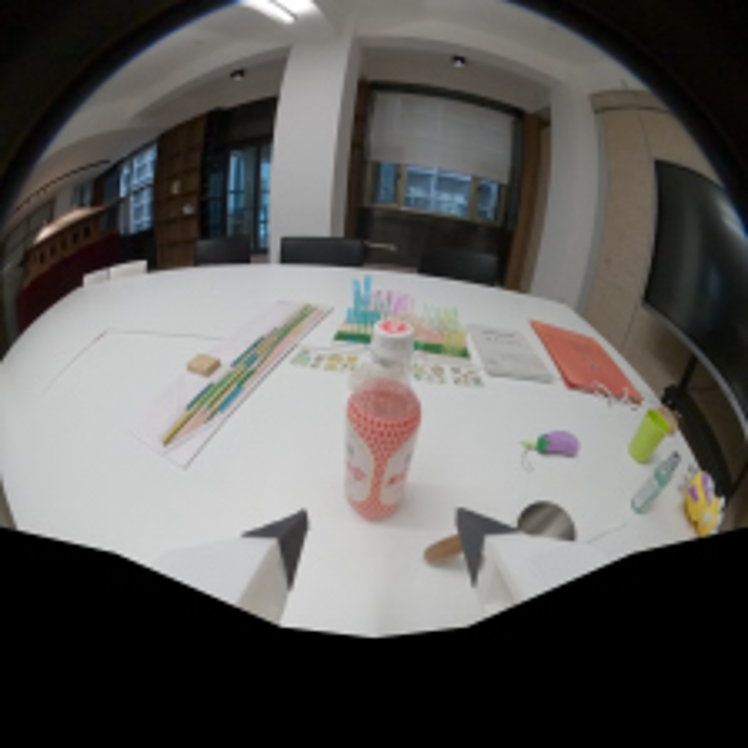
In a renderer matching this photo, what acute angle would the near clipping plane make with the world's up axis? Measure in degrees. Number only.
34

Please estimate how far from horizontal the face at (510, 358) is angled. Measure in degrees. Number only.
1

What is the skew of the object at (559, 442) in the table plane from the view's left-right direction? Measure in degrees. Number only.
12

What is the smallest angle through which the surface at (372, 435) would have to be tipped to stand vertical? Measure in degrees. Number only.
9

